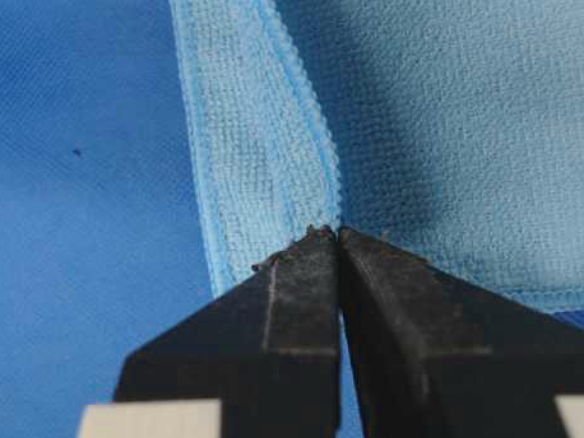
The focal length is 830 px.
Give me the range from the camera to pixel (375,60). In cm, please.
18.4 centimeters
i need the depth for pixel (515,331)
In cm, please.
9.5 centimeters
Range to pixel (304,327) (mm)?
96 millimeters
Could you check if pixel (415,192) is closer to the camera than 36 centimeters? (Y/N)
Y
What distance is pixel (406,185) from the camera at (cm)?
18.2 centimeters
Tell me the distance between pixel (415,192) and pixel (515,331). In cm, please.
8.8 centimeters
